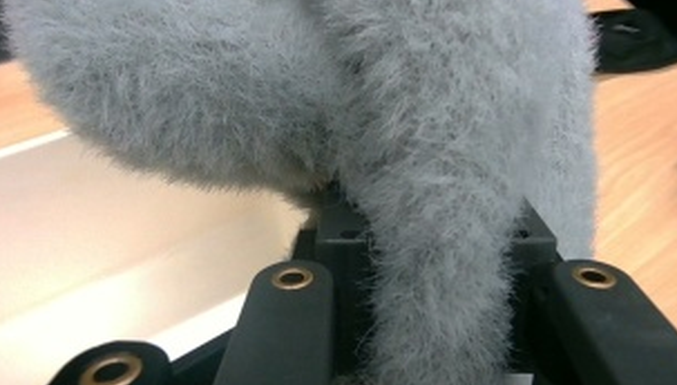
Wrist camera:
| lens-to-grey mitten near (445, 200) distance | 3.2 in |
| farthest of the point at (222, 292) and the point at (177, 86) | the point at (222, 292) |
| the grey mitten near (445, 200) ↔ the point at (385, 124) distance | 0.7 in |
